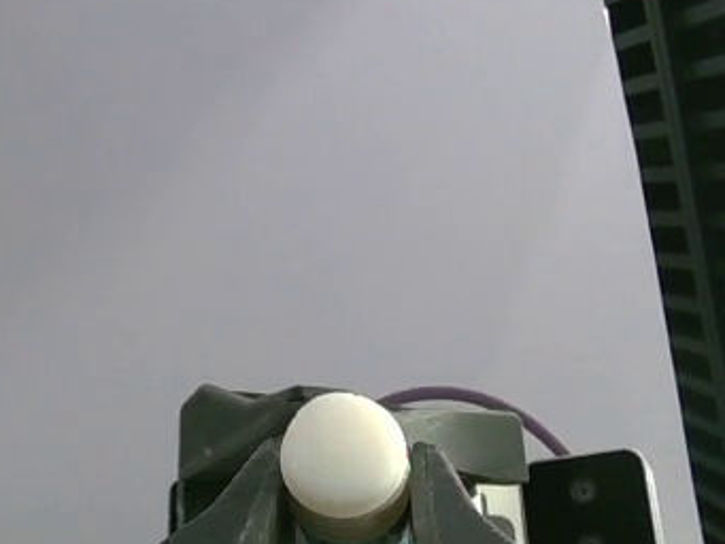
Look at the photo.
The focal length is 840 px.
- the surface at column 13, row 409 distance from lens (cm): 76.5
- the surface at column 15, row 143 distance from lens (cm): 75.5
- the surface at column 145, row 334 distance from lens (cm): 78.4
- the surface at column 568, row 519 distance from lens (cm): 26.6
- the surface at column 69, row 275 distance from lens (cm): 76.9
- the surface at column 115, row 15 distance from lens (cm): 76.4
